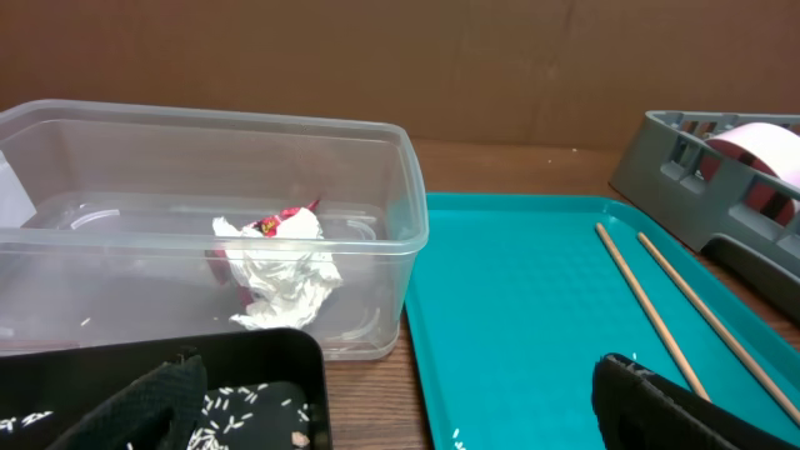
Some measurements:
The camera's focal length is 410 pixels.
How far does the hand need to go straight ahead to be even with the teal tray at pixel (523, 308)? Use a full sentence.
The forward offset of the teal tray at pixel (523, 308) from the gripper's fingertips along the gripper's pointing direction is 20.6 centimetres.
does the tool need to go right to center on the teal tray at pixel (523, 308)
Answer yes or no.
Yes.
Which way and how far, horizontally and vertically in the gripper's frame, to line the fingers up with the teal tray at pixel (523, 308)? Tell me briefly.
Go 10.3 centimetres to the right and 14.0 centimetres down.
